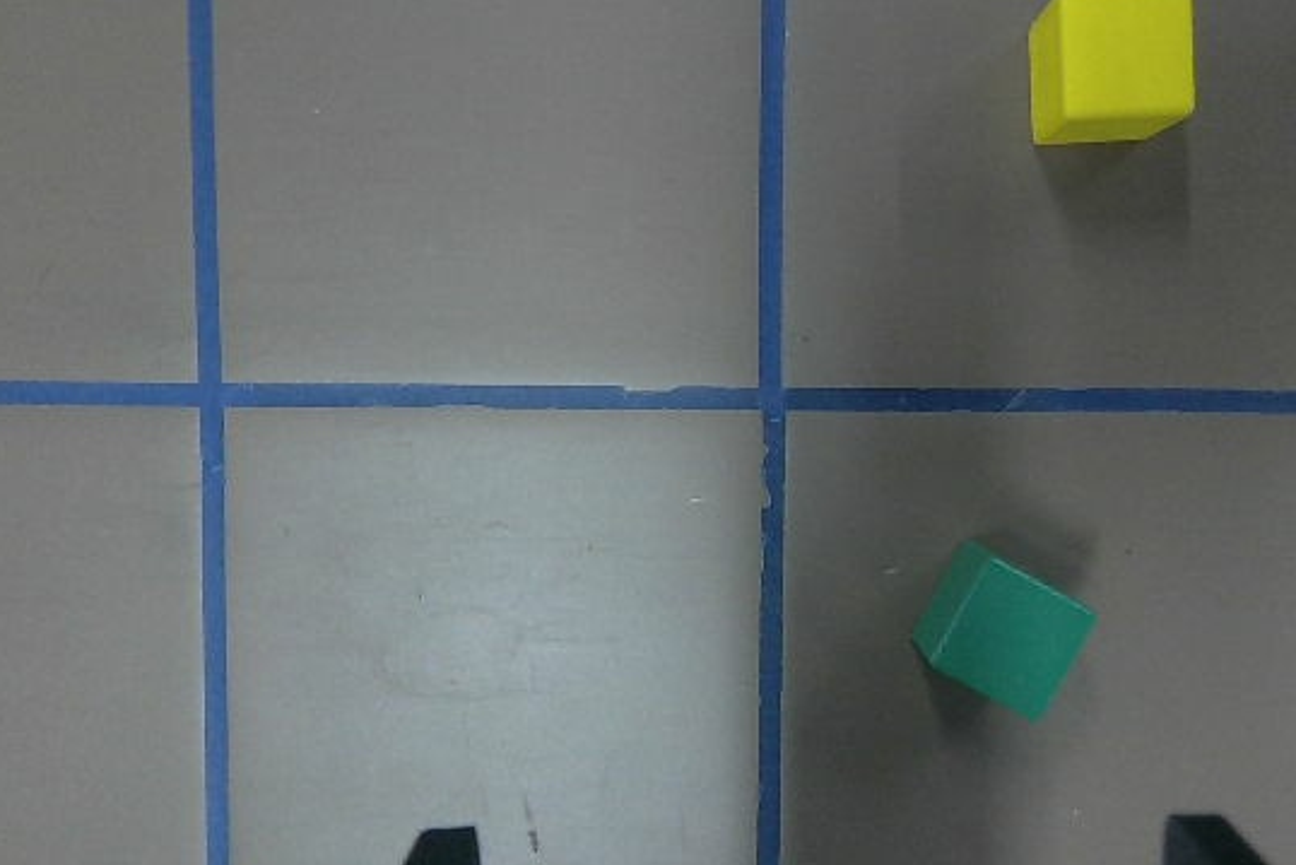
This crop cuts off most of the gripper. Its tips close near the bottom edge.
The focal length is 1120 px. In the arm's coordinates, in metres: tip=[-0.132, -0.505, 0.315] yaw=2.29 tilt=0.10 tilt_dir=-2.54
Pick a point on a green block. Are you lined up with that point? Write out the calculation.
Green block: at (1000, 632)
Where the gripper would land: (754, 566)
Offset right in the image ≈ 0.093 m
Offset up in the image ≈ -0.021 m
Image right, in the arm's axes = (cos(yaw), sin(yaw)) = (cos(2.29), sin(2.29)) = (-0.659, 0.752)
Image up, in the arm's axes = (-sin(yaw), cos(yaw)) = (-0.752, -0.659)
Move = offset right × image right + offset up × image up = 0.093 × (-0.659, 0.752) + (-0.021) × (-0.752, -0.659) = (-0.045, 0.084) m
Goal = tip + move = (-0.132, -0.505) + (-0.045, 0.084) = (-0.177, -0.421) m
Distance to move = √((-0.045)² + 0.084²) = 0.095 m
Lined up (within 0.02 m)? 0.095 ≥ 0.02, so no
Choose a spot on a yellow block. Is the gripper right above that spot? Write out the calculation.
Yellow block: at (1114, 78)
Where the gripper would land: (754, 566)
Offset right in the image ≈ 0.137 m
Offset up in the image ≈ 0.187 m
Image right, in the arm's axes = (cos(yaw), sin(yaw)) = (cos(2.29), sin(2.29)) = (-0.659, 0.752)
Image up, in the arm's axes = (-sin(yaw), cos(yaw)) = (-0.752, -0.659)
Move = offset right × image right + offset up × image up = 0.137 × (-0.659, 0.752) + 0.187 × (-0.752, -0.659) = (-0.231, -0.020) m
Goal = tip + move = (-0.132, -0.505) + (-0.231, -0.020) = (-0.363, -0.525) m
Distance to move = √((-0.231)² + (-0.020)²) = 0.232 m
Lined up (within 0.02 m)? 0.232 ≥ 0.02, so no
